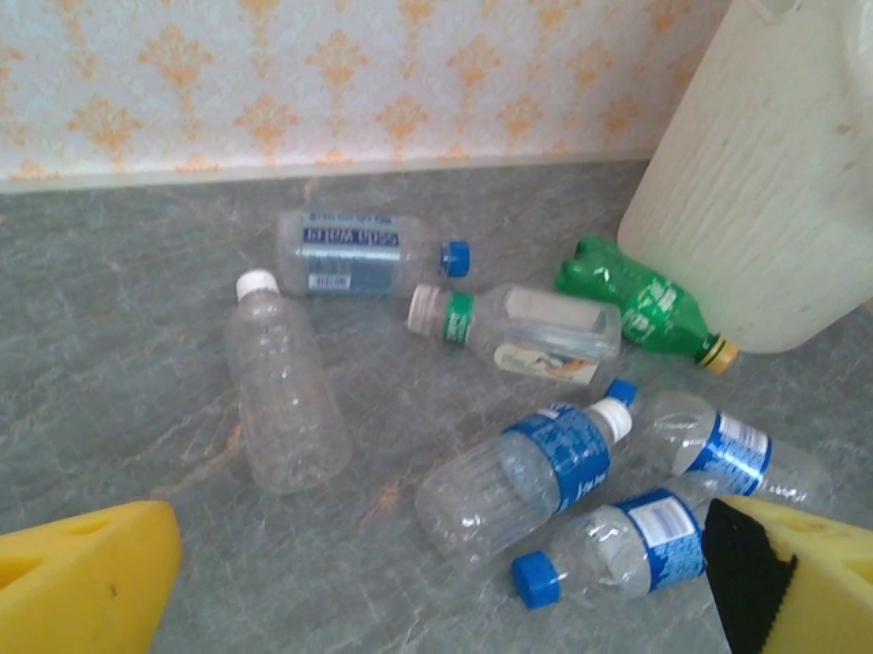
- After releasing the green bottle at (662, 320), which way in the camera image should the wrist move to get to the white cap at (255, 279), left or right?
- Left
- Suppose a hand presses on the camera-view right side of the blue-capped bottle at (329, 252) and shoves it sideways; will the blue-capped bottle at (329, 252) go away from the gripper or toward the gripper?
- Away from the gripper
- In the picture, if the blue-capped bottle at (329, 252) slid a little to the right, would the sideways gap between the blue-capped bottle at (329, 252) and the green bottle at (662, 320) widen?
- No
